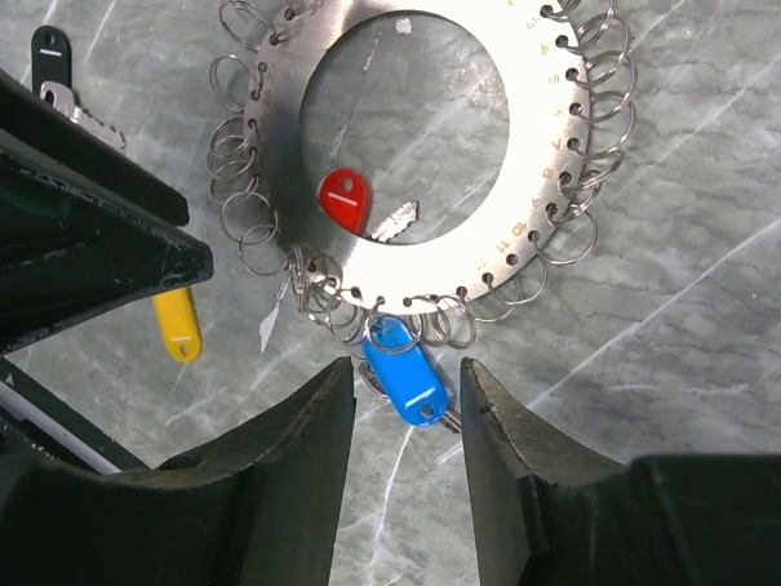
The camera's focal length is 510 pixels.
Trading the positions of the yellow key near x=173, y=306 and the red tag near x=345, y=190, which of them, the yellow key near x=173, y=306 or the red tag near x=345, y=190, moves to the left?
the red tag
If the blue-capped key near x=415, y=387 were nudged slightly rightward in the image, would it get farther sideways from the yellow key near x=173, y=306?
yes
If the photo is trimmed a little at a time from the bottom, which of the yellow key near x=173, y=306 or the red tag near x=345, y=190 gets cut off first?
the yellow key
